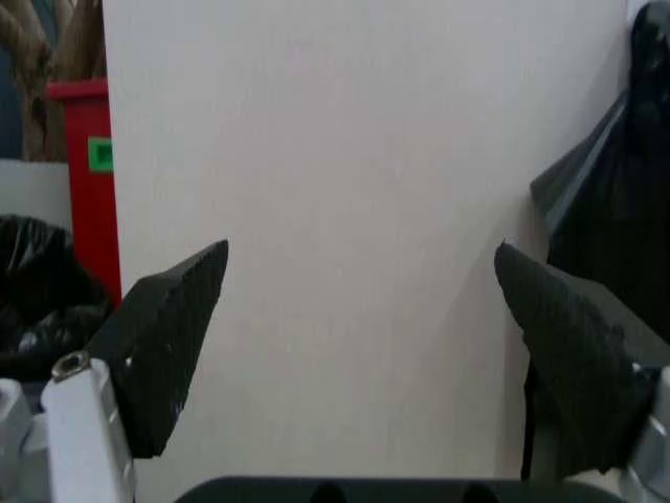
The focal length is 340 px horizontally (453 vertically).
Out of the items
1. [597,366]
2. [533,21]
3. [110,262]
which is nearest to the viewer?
[597,366]

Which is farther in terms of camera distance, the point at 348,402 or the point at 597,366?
the point at 348,402

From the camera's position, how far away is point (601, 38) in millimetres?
371

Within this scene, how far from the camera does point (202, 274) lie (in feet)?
0.350

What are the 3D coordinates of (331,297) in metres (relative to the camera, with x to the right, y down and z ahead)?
(-0.003, 0.040, 0.418)

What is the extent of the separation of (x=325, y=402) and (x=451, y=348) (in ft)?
0.548

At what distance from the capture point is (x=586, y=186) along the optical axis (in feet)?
1.113

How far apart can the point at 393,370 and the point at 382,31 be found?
0.302 m

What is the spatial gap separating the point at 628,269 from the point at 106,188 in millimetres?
707

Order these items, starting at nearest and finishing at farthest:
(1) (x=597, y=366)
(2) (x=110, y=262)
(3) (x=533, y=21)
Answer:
(1) (x=597, y=366) < (3) (x=533, y=21) < (2) (x=110, y=262)

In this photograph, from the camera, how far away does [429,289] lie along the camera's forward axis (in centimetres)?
40.9

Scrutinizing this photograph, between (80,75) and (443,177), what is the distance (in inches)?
29.31

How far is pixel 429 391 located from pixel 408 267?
0.121 meters

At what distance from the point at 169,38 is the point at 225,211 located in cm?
16.8

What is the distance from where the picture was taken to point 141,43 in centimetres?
40.4

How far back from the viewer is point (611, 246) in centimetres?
36.2

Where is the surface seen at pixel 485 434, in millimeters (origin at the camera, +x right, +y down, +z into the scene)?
(191, 171, 425)

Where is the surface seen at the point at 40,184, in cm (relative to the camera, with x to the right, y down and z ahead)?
(-53.8, -9.4, 61.2)

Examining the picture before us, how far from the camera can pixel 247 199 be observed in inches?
16.34

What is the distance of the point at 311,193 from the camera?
409mm

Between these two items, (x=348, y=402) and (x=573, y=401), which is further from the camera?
(x=348, y=402)

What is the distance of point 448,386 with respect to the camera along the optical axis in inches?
16.56
